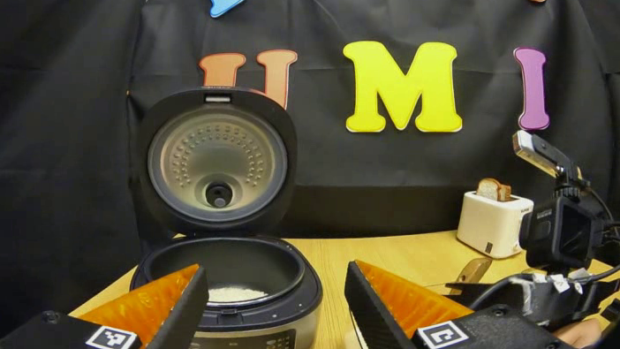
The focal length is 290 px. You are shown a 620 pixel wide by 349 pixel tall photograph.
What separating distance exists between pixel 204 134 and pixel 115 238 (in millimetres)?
745

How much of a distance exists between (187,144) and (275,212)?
0.166 meters

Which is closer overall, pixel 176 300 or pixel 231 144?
pixel 176 300

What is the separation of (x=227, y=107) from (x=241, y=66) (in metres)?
0.535

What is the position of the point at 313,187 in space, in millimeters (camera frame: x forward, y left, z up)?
(760, -11, -41)

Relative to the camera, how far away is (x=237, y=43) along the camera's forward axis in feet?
2.469

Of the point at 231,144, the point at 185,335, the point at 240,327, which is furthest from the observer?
the point at 231,144

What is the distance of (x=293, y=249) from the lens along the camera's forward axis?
366 millimetres

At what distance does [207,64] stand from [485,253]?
3.219 ft

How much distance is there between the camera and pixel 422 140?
70.3 cm

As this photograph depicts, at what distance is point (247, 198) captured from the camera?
0.385 metres

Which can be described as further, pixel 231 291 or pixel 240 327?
pixel 231 291

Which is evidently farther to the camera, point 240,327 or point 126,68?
point 126,68

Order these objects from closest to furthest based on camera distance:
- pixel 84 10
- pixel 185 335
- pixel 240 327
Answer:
1. pixel 185 335
2. pixel 240 327
3. pixel 84 10

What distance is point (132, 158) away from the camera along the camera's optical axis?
31.52 inches

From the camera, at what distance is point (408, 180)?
0.725 metres

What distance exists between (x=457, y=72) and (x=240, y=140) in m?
0.640

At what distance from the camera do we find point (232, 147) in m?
0.348

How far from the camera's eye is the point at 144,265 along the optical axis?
0.869 feet

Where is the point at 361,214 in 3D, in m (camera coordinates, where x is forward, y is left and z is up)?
(0.767, -0.145, -0.127)

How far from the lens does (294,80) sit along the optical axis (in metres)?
0.739

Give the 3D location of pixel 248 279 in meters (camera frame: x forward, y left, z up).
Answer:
(0.399, 0.090, -0.187)

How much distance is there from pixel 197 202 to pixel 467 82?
73.2cm
